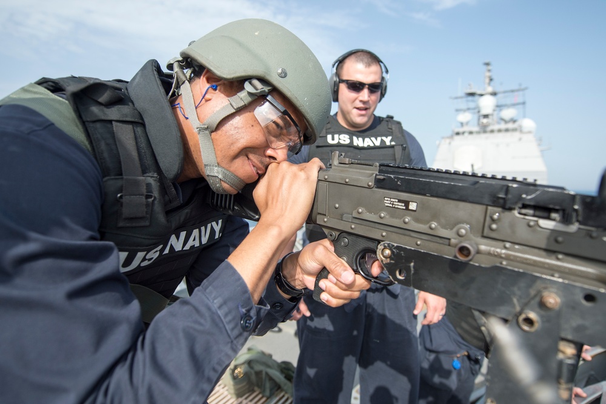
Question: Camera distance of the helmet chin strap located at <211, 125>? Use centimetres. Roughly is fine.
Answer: 71

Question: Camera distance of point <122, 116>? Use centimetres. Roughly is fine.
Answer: 63

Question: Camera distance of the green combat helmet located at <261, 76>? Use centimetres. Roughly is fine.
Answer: 70

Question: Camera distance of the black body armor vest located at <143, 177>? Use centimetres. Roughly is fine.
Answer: 62

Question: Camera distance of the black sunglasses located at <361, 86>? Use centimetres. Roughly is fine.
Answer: 125

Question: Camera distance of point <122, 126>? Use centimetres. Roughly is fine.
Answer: 62

